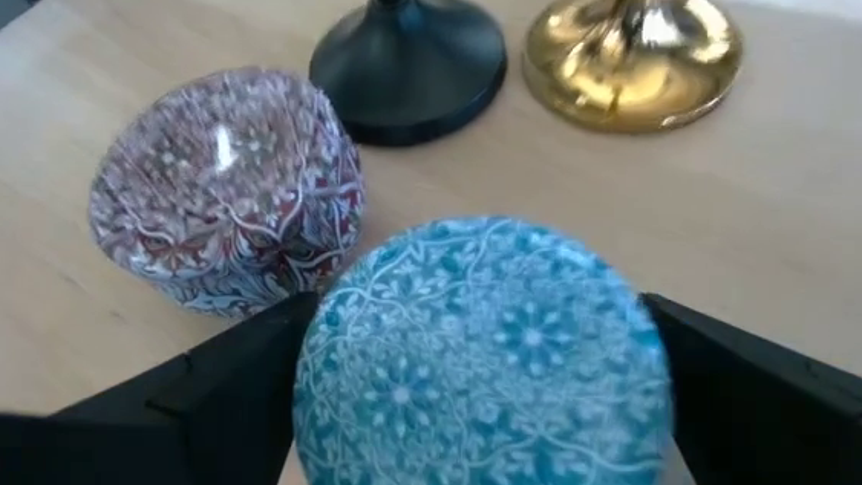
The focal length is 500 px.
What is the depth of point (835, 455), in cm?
6.0
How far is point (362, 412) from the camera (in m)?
0.08
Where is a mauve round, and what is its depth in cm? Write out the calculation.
Location: (231, 187)
Endpoints: (117, 264), (344, 131)
Apparent size = sqrt((344 - 117)^2 + (264 - 131)^2) = 263 px
True size ≈ 5.7 cm
Distance = focal length * true size / apparent size = 500 * 5.7 / 263 = 10.8 cm
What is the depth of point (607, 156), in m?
0.14
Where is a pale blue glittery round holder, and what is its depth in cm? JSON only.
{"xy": [484, 361], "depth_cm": 7.7}
